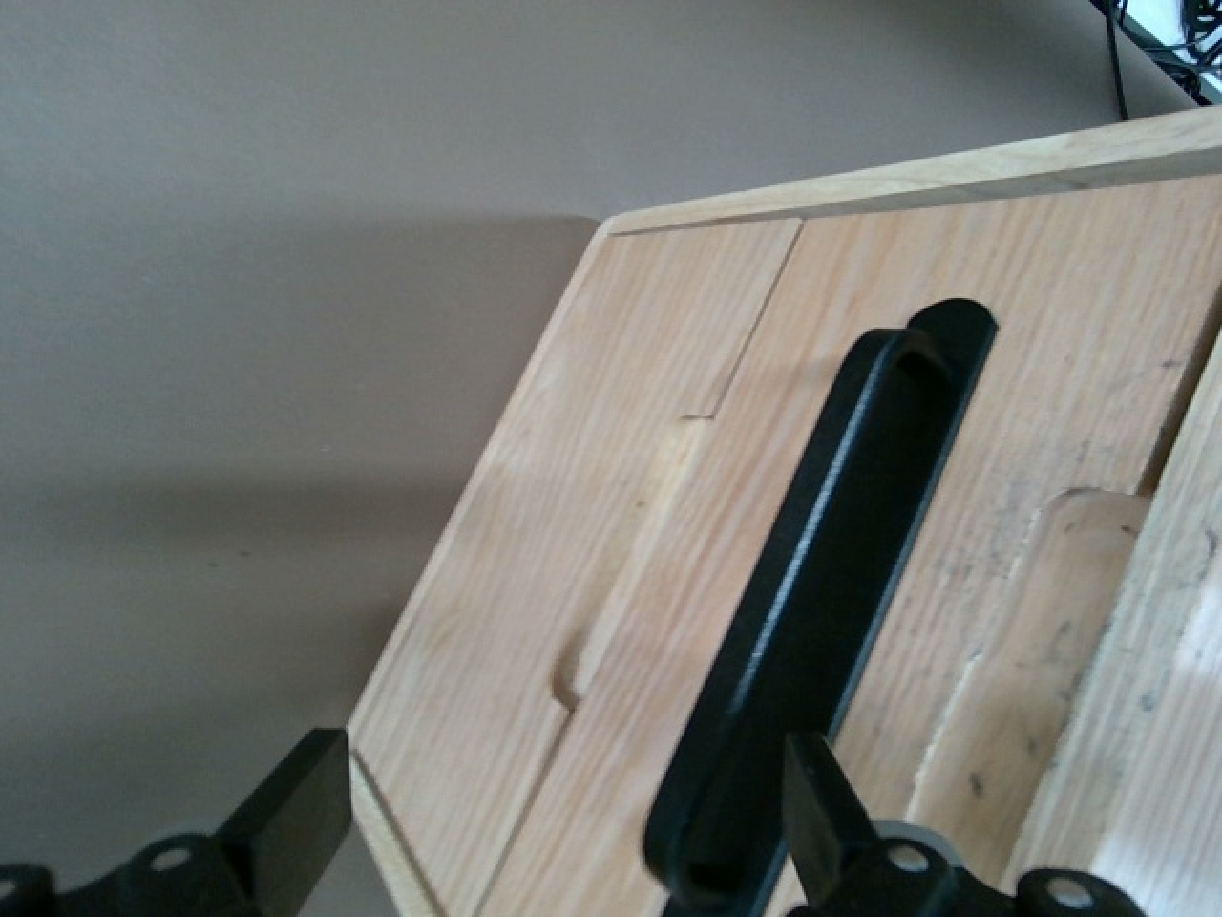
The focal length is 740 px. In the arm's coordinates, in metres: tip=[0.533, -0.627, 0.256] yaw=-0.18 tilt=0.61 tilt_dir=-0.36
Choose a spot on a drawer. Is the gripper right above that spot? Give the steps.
Drawer: pixel (631, 553)
Where the gripper would land: (302, 467)
Offset right in the image ≈ 0.087 m
Offset up in the image ≈ -0.015 m
Image right, in the arm's axes = (cos(yaw), sin(yaw)) = (cos(-0.18), sin(-0.18)) = (0.984, -0.179)
Image up, in the arm's axes = (-sin(yaw), cos(yaw)) = (0.179, 0.984)
Move = offset right × image right + offset up × image up = 0.087 × (0.984, -0.179) + (-0.015) × (0.179, 0.984) = (0.083, -0.030) m
Target = tip + move = (0.533, -0.627) + (0.083, -0.030) = (0.616, -0.657) m
Distance to move = √(0.083² + (-0.030)²) = 0.088 m
Lined up (within 0.02 m)? 0.088 ≥ 0.02, so no
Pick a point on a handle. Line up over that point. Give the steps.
Handle: pixel (820, 574)
Where the gripper would land: (302, 467)
Offset right in the image ≈ 0.070 m
Offset up in the image ≈ 0.018 m (as if seen from straight overhead; perspective puts the point's pixel below the landing spot)
Image right, in the arm's axes = (cos(yaw), sin(yaw)) = (cos(-0.18), sin(-0.18)) = (0.984, -0.179)
Image up, in the arm's axes = (-sin(yaw), cos(yaw)) = (0.179, 0.984)
Move = offset right × image right + offset up × image up = 0.070 × (0.984, -0.179) + 0.018 × (0.179, 0.984) = (0.072, 0.005) m
Target = tip + move = (0.533, -0.627) + (0.072, 0.005) = (0.605, -0.622) m
Distance to move = √(0.072² + 0.005²) = 0.072 m
Lined up before moving (within 0.02 m)? 0.072 ≥ 0.02, so no
